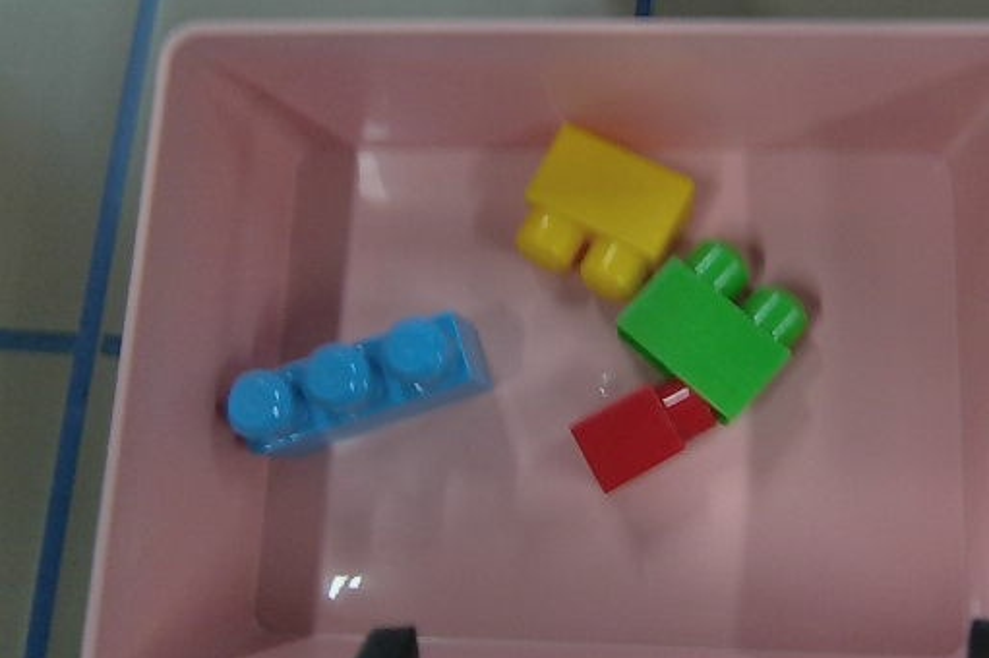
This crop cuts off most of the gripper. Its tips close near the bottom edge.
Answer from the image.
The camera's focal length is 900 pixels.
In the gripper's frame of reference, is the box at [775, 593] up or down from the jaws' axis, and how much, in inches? Down 3.2 inches.
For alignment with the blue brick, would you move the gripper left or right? Left.
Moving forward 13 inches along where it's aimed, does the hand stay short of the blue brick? Nope.
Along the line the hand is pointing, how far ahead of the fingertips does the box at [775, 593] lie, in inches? Approximately 8.4 inches.
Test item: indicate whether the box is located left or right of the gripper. Right.
